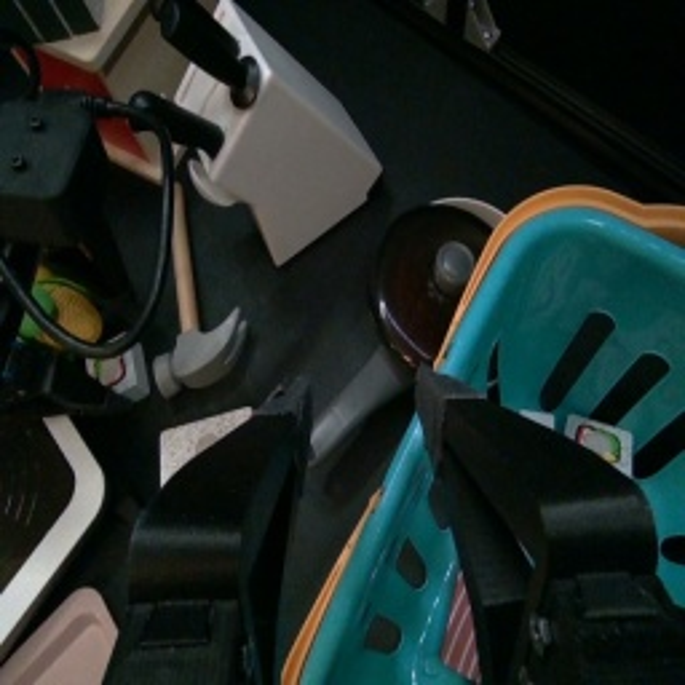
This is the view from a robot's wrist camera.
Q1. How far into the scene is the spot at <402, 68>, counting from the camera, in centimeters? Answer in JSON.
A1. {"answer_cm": 45.2}

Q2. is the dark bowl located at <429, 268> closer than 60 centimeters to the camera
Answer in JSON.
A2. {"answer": true}

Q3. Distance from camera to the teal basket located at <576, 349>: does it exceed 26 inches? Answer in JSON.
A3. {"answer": false}

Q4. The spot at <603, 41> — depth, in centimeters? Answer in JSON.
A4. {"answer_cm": 34.3}

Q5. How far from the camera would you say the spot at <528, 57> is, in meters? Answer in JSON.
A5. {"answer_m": 0.398}

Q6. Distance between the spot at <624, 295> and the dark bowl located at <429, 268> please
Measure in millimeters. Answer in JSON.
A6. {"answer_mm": 129}

